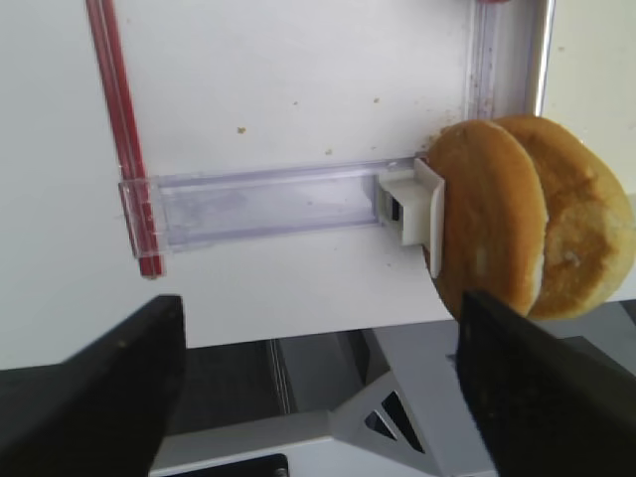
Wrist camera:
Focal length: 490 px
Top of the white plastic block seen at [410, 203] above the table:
5.2 cm
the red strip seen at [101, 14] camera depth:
20.2 cm
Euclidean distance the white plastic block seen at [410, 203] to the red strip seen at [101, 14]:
15.0 cm
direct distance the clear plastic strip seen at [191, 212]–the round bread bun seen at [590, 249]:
17.4 cm
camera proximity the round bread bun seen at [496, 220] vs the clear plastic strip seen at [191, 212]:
the round bread bun
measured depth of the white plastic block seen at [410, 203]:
20.6 cm
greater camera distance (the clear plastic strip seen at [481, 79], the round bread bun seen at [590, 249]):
the clear plastic strip
